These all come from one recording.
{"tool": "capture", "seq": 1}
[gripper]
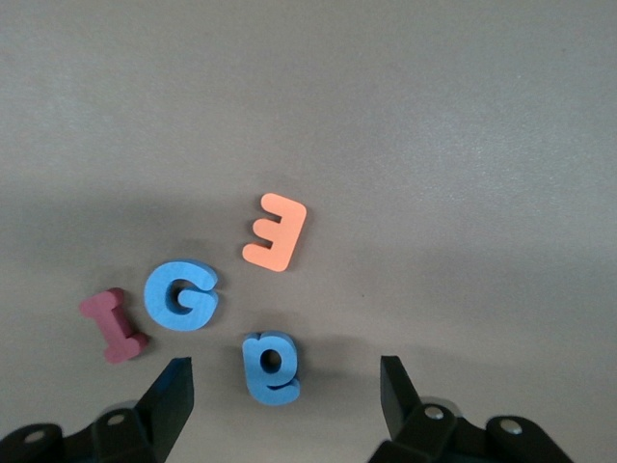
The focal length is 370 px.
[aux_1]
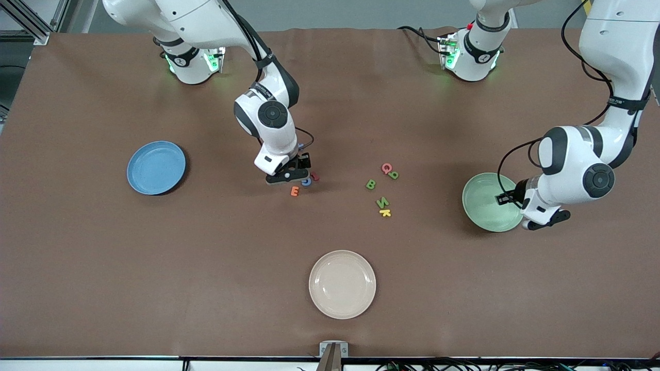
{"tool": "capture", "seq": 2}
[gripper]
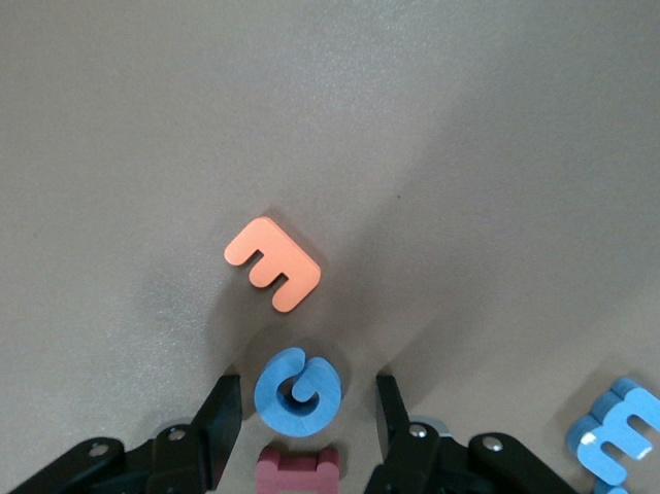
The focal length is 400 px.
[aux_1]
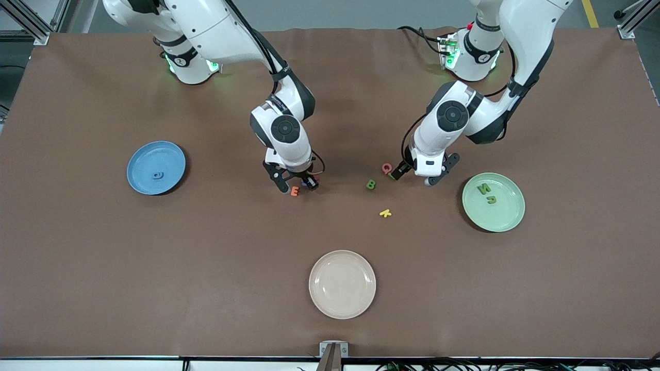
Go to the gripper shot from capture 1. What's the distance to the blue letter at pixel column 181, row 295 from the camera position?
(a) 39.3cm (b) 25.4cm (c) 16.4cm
(c) 16.4cm
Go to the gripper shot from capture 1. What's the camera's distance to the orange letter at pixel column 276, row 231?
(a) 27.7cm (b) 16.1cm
(b) 16.1cm
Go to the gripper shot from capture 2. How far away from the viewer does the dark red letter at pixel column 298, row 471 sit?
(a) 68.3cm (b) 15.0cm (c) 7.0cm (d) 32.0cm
(b) 15.0cm
